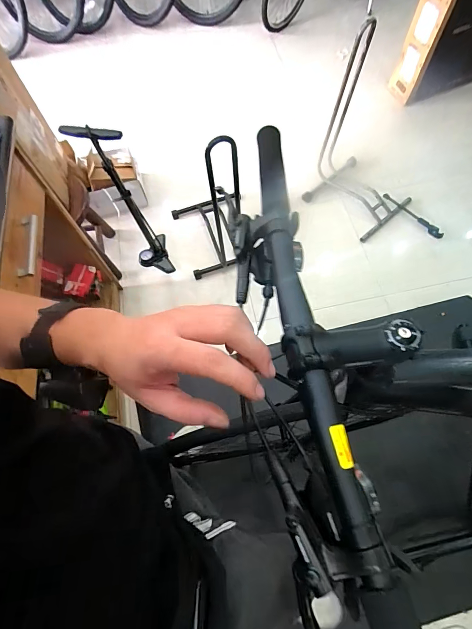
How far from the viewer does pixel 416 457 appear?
131.8 cm

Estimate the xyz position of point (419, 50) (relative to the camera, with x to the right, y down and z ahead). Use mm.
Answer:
(1107, -1594, 2019)

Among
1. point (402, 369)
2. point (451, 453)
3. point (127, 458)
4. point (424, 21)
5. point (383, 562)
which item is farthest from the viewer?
point (424, 21)

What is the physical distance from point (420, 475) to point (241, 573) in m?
1.08

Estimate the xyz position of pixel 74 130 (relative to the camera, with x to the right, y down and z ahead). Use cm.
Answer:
(-50.8, -58.1, 105.4)

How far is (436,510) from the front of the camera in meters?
1.21

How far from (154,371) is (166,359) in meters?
0.02

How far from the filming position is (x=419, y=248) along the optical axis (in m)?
1.68

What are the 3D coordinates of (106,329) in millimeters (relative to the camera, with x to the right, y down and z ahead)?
(-106, 12, 274)

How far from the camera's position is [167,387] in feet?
0.84

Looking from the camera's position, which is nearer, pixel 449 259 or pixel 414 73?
pixel 449 259

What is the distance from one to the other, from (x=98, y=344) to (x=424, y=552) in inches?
48.32

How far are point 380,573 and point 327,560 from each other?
35 millimetres

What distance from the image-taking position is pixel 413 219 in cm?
174.8

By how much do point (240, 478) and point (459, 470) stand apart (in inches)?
31.40

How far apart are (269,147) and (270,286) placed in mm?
211

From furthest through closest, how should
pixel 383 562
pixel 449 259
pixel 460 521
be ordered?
pixel 449 259, pixel 460 521, pixel 383 562

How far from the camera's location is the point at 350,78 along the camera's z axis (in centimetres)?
152.3

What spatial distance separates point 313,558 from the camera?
238 millimetres

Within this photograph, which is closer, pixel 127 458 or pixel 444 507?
pixel 127 458

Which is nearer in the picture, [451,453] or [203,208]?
[451,453]

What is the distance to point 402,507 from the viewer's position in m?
1.26

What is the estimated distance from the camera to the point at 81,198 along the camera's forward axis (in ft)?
4.51
